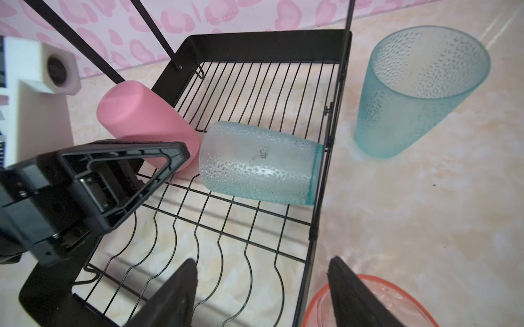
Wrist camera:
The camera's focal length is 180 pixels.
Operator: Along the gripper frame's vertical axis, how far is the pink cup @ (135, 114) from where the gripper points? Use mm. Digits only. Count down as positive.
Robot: -42
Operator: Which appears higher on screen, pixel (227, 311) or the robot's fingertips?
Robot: The robot's fingertips.
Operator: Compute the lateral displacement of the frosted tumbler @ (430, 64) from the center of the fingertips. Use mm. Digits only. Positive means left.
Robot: -167
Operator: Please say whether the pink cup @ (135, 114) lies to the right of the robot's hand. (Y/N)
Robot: N.
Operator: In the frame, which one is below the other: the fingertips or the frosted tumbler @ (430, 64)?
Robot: The fingertips.
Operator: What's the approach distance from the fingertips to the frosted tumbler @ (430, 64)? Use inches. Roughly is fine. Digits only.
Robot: 5
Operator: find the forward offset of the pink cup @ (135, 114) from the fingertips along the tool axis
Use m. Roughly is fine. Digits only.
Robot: 0.15
